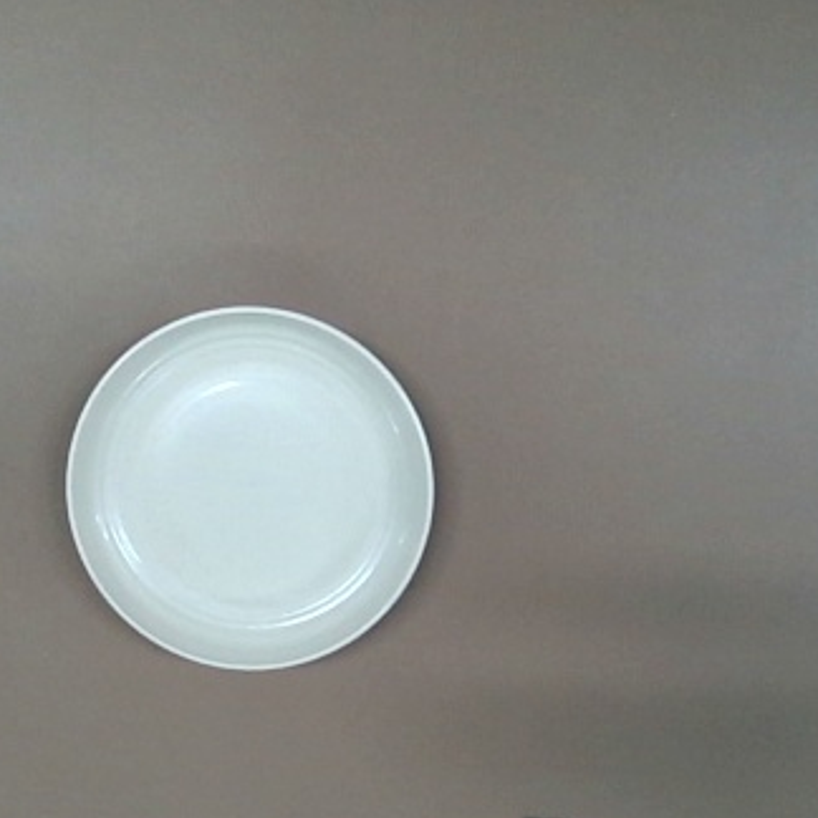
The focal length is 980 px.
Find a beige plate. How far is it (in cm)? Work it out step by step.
Pixel: (253, 491)
Edge pixels: (66, 488), (435, 488)
Span in the image = 435 - 66 = 369 px
True span ~ 20.0 cm
Depth = focal length * true span / span in the image = 980 * 20.0 / 369 = 53.1 cm
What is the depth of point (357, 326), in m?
0.538
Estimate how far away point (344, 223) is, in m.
0.530
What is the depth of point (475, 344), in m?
0.537
